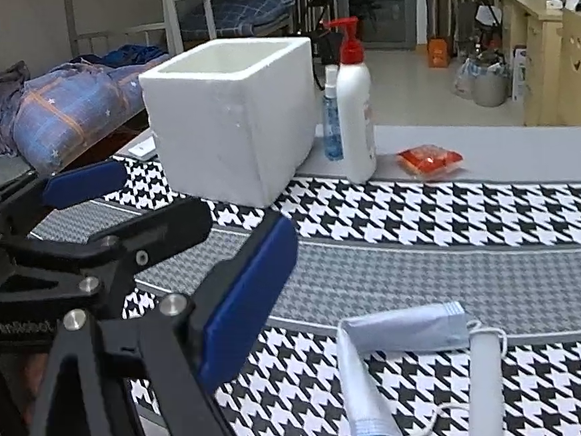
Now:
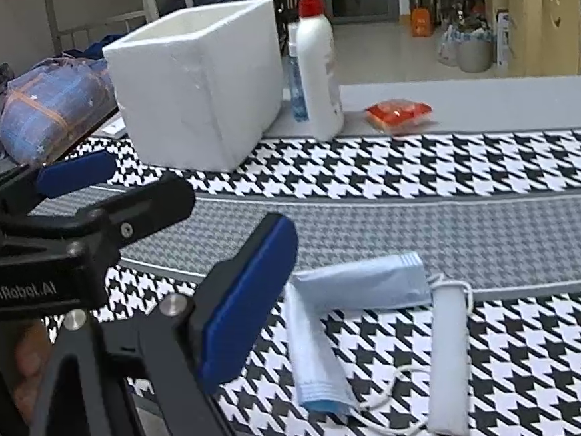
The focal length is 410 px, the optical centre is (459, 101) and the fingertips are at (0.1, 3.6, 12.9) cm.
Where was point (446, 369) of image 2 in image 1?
[483, 407]
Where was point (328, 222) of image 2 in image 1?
[366, 266]
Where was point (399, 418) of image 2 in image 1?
out of view
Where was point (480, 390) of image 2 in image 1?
[512, 425]
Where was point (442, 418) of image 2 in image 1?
out of view
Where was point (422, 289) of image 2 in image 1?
[462, 335]
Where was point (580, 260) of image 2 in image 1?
out of view
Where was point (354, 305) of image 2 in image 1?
[396, 347]
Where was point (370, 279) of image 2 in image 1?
[415, 325]
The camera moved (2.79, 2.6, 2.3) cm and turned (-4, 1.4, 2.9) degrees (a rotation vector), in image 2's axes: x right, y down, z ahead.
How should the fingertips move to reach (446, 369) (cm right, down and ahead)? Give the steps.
Match in image 1: (483, 407)
Lens distortion: too large to triangulate
Depth ≈ 20.1 cm
Right of the camera ≈ -0.8 cm
Down from the camera ≈ 15.6 cm
Offset = (right, down, depth) - fingertips = (-0.8, 15.6, 20.1) - (0.1, 3.6, 12.9) = (-0.9, 12.0, 7.2) cm
Would the fingertips close on that exact spot? no
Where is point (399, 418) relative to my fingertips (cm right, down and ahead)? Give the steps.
Match in image 1: out of view, so can't triangulate
Depth ≈ 18.0 cm
Right of the camera ≈ -3.4 cm
Down from the camera ≈ 18.1 cm
Offset = (right, down, depth) - fingertips = (-3.4, 18.1, 18.0) - (0.1, 3.6, 12.9) = (-3.5, 14.5, 5.1) cm
Would the fingertips close on that exact spot? no
